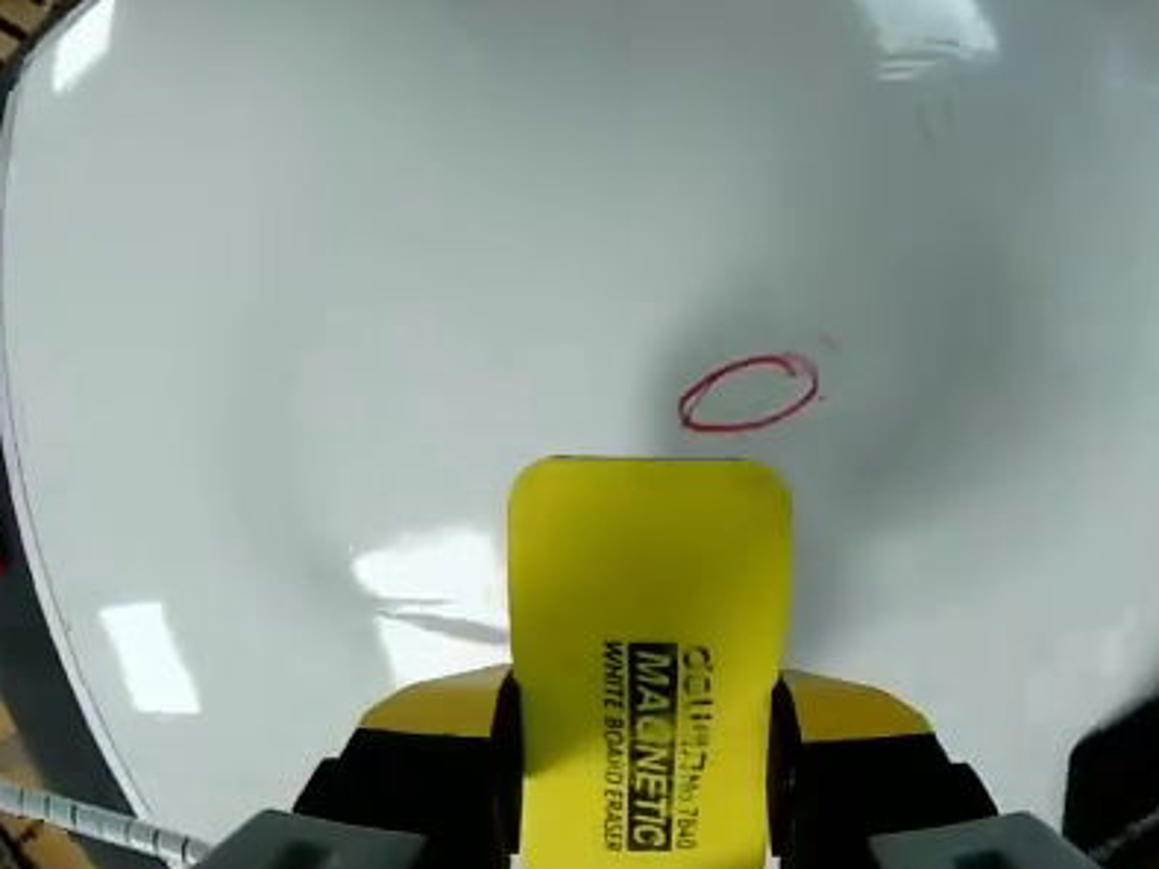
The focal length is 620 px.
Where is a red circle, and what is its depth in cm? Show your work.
Pixel: (790, 365)
Edge pixels: (677, 412), (817, 377)
Apparent size = sqrt((817 - 677)**2 + (412 - 377)**2) = 144 px
Physical size ~ 4.3 cm
Distance = focal length * physical size / apparent size = 620 * 4.3 / 144 = 18.5 cm
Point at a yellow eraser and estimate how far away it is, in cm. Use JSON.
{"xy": [646, 565], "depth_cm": 9.3}
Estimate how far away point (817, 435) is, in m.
0.179
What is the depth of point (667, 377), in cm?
18.0
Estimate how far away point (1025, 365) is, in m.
0.176
